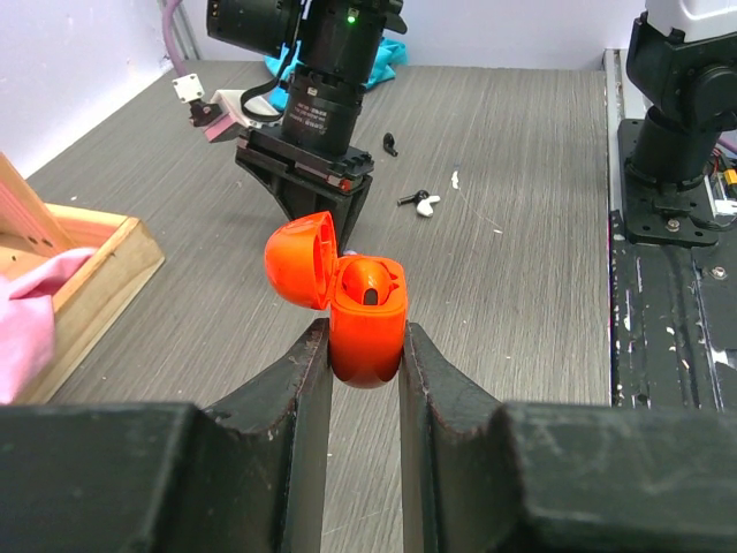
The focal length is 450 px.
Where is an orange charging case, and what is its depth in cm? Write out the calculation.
Location: (362, 288)
Edge pixels: (297, 220), (398, 363)
Size in the image = sqrt((398 - 297)^2 + (363 - 220)^2) = 175 px
Actual size ≈ 4.7 cm
Depth = focal length * actual size / size in the image = 450 * 4.7 / 175 = 12.1 cm
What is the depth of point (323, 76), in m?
0.320
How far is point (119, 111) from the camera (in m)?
0.697
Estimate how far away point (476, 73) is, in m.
0.653
